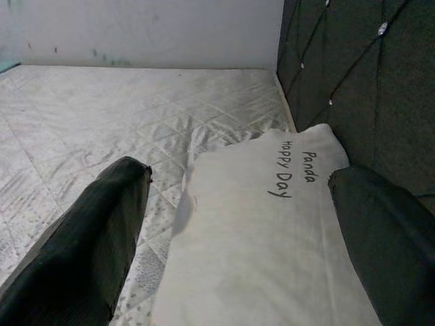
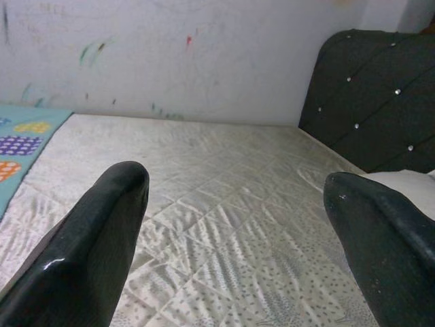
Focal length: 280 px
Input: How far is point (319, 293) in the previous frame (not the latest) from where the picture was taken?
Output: I'd say 27.6 cm.
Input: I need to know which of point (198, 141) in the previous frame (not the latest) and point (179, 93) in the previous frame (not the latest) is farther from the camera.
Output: Point (179, 93) in the previous frame (not the latest).
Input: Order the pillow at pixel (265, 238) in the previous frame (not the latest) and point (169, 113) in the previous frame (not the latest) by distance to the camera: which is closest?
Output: Pretty sure it's the pillow at pixel (265, 238) in the previous frame (not the latest).
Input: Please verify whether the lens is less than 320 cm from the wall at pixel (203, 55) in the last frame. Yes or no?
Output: yes
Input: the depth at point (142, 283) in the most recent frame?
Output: Somewhere near 50.9 cm.
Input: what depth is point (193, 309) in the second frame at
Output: About 48.0 cm.
